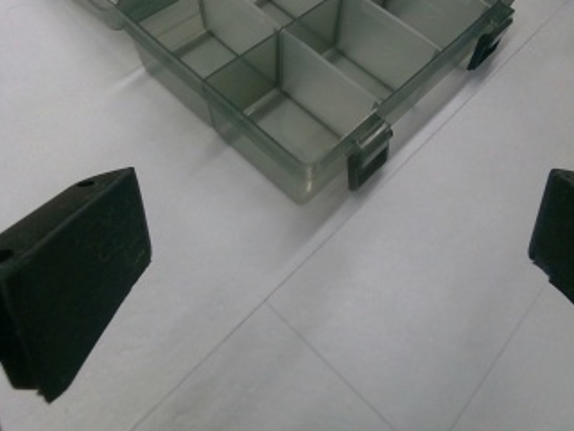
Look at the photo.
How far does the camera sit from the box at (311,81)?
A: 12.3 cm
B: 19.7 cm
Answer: B
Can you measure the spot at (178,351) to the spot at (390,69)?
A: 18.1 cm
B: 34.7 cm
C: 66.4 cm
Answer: A
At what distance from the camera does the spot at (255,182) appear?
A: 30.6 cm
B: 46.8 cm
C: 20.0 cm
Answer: C
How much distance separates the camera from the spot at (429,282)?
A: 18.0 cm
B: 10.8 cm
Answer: A
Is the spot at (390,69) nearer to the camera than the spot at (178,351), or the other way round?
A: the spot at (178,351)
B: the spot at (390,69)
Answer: A
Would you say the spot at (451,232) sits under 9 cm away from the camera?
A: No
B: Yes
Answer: A
